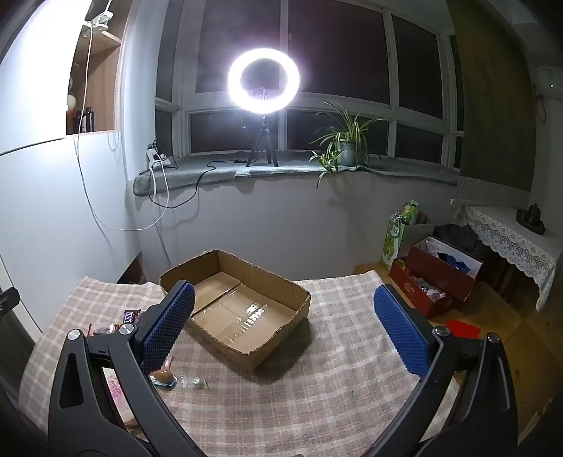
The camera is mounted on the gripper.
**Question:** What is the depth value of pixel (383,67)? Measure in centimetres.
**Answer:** 129 cm.

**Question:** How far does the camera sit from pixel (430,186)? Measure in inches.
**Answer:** 34 in.

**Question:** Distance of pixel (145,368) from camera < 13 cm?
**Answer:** Yep.

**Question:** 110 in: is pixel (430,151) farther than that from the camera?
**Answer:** Nope.

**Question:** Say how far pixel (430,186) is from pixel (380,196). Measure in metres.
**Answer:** 0.30 m.

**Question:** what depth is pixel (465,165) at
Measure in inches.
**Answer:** 31 in.

